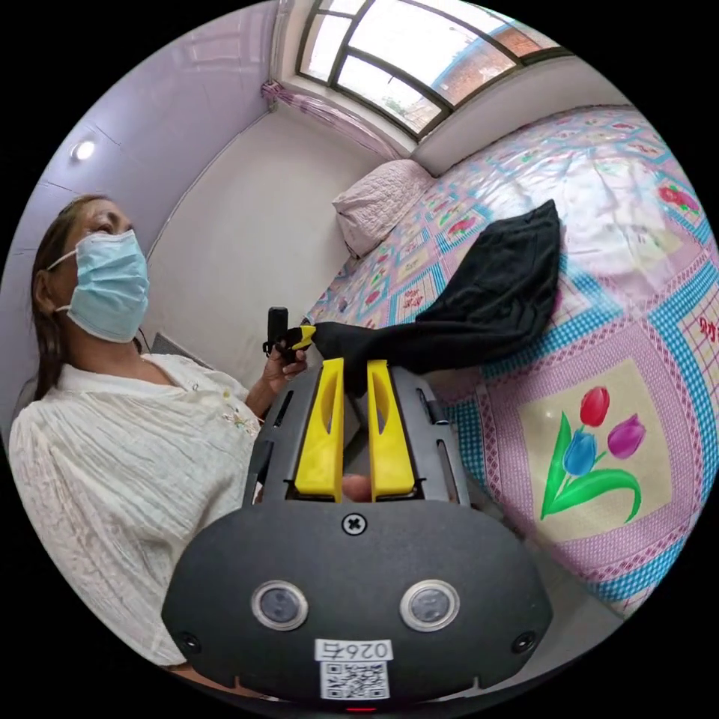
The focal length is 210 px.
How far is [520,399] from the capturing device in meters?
0.271

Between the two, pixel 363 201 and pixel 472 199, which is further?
pixel 363 201

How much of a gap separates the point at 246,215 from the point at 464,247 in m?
2.148

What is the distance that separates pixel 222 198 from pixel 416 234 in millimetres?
1980

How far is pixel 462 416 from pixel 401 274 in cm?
81.2

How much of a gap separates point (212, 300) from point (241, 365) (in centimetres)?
84.3

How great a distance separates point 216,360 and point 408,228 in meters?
2.456

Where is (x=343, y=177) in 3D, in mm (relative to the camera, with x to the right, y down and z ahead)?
(-161, -2067, 1771)

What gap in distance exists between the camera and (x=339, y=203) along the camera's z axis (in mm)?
1641

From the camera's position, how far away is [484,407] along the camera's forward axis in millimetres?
318

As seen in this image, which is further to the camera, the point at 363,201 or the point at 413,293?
the point at 363,201

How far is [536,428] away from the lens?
0.757 feet

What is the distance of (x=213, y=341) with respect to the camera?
2.122 meters

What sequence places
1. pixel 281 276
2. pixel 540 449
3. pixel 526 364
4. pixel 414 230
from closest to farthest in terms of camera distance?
pixel 540 449 → pixel 526 364 → pixel 414 230 → pixel 281 276

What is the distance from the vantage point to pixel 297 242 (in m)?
1.990

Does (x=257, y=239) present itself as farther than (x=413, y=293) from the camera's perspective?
Yes

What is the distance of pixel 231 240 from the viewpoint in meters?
1.719

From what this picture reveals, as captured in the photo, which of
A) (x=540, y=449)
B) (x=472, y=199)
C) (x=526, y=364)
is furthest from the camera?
(x=472, y=199)

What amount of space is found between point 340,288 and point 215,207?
5.354 feet

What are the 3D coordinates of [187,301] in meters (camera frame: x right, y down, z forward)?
(-1.867, -0.706, 1.807)

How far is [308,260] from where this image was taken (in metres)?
2.131

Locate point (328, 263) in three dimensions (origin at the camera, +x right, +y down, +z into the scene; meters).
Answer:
(-0.337, -1.165, 2.224)

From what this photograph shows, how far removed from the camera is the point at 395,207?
64.62 inches
